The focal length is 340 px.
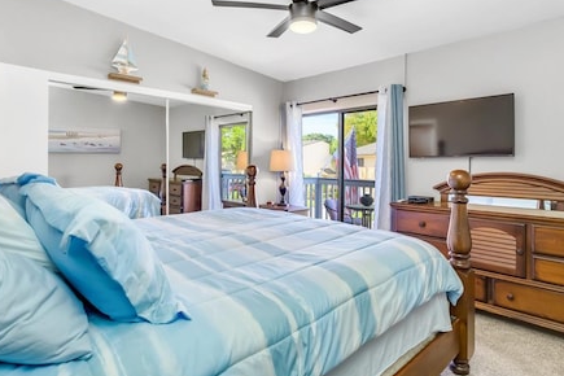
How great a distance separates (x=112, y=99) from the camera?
11.1ft

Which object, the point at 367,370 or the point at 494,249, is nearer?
the point at 367,370

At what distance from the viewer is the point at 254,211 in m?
2.90

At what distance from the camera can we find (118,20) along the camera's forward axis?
3237 mm

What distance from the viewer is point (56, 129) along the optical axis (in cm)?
306

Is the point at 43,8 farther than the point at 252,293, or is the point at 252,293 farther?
the point at 43,8

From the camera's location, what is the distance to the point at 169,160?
153 inches

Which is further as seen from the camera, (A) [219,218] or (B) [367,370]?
(A) [219,218]

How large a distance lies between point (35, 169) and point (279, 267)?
8.42 feet

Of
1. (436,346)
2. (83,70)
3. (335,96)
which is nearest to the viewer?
(436,346)

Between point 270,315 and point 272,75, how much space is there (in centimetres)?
415

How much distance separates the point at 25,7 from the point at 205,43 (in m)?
1.60

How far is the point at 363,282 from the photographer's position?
144 centimetres

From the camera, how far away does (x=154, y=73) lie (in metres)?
3.59

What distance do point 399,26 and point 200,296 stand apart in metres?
2.99

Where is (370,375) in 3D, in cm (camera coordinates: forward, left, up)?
(147, -37, -76)

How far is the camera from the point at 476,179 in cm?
321

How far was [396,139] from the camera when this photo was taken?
3.76 metres

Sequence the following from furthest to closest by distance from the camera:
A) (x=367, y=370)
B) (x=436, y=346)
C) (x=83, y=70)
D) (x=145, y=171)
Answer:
(x=145, y=171)
(x=83, y=70)
(x=436, y=346)
(x=367, y=370)

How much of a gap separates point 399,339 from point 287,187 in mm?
3400

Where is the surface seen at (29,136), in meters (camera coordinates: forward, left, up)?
(2.89, 2.09, 0.44)

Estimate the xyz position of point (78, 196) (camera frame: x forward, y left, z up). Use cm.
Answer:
(108, 62, -2)

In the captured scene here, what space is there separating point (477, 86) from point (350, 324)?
2.93m
